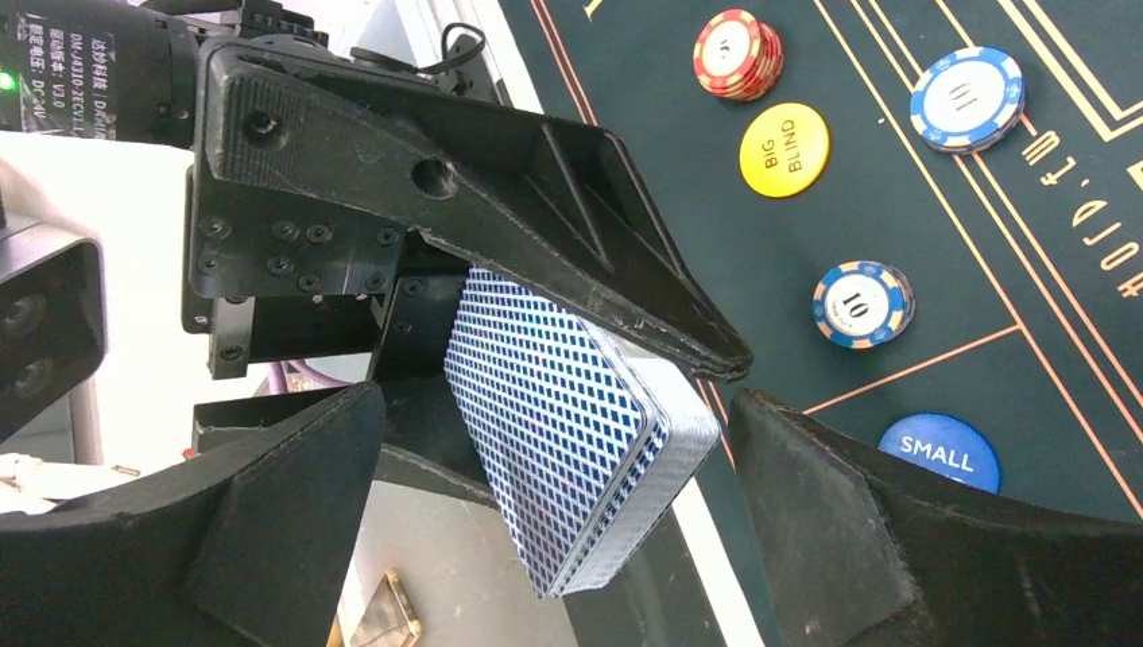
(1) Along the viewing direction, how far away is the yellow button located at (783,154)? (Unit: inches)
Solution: The yellow button located at (783,154) sits about 12.2 in away.
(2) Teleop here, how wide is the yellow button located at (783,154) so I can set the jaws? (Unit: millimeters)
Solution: I'd say 46 mm.
